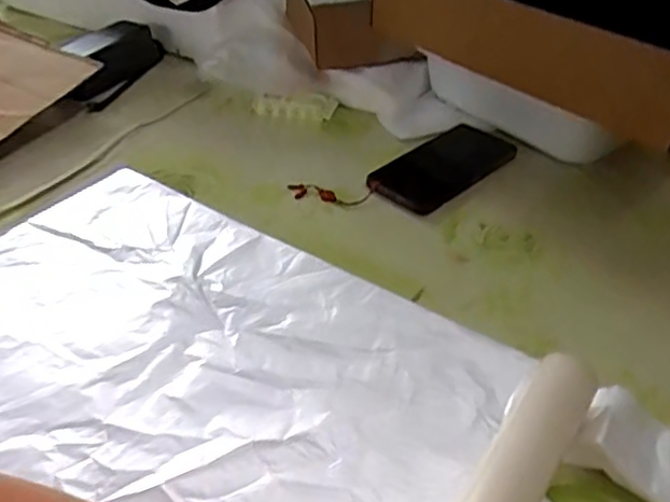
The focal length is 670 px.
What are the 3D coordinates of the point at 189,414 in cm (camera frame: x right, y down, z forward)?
(-9.7, 10.8, 44.1)

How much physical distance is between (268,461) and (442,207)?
1.054 ft

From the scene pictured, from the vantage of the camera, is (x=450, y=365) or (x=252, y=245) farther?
(x=252, y=245)

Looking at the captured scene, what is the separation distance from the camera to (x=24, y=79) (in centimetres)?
74.8

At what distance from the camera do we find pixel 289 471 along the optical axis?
40.8 centimetres

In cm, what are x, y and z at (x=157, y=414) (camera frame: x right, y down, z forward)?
(-11.7, 10.8, 44.0)

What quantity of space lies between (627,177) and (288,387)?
1.411ft

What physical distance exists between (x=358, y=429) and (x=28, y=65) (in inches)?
23.20

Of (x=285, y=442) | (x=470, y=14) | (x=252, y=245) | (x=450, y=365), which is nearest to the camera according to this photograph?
(x=285, y=442)

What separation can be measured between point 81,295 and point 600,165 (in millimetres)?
527

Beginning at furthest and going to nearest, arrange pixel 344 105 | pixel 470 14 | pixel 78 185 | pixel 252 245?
pixel 344 105 → pixel 470 14 → pixel 78 185 → pixel 252 245

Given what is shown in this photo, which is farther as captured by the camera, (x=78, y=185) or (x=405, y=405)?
(x=78, y=185)

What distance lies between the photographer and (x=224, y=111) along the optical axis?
800 mm

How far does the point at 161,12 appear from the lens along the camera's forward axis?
796 millimetres

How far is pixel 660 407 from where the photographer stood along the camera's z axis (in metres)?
0.45

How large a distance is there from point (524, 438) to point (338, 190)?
1.073 feet

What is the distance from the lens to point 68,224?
59.1cm

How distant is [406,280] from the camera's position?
0.56 m

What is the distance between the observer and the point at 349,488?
0.40 meters

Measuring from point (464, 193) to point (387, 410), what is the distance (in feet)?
0.94

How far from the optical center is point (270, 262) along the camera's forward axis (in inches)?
22.06

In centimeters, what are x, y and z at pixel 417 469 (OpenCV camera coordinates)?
(5.1, 13.5, 41.3)
